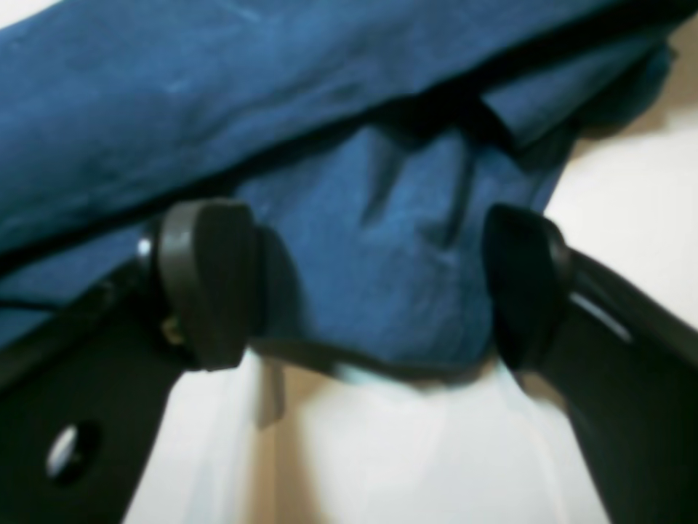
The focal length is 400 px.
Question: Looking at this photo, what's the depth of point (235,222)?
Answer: About 8.8 cm.

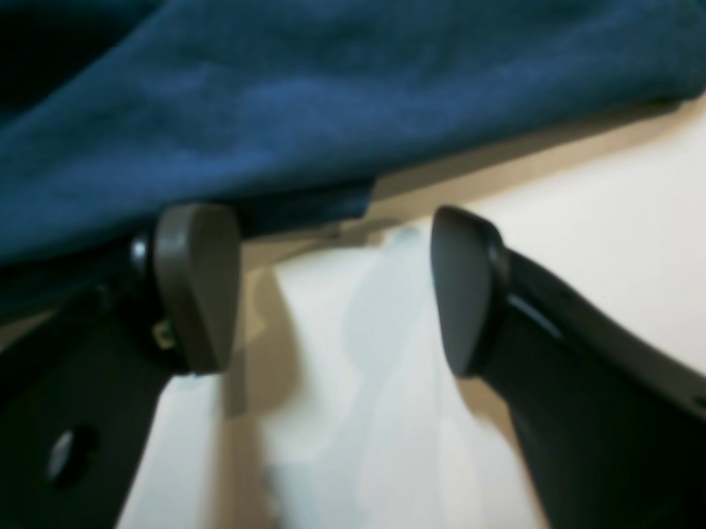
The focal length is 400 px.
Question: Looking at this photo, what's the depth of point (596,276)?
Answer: About 12.2 cm.

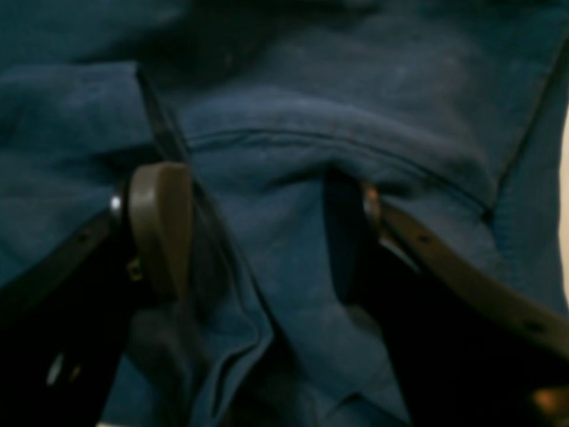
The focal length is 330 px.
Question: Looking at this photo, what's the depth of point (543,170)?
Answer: About 12.9 cm.

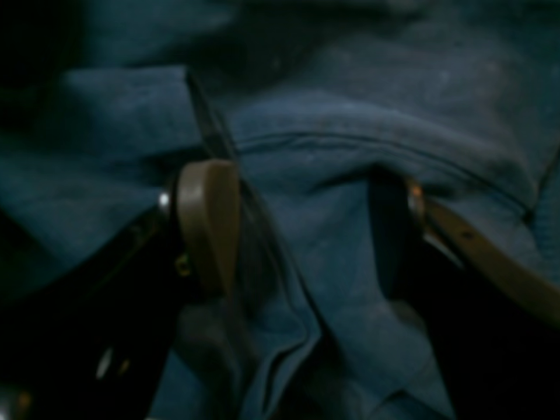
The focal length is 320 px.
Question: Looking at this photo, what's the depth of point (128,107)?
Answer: About 10.4 cm.

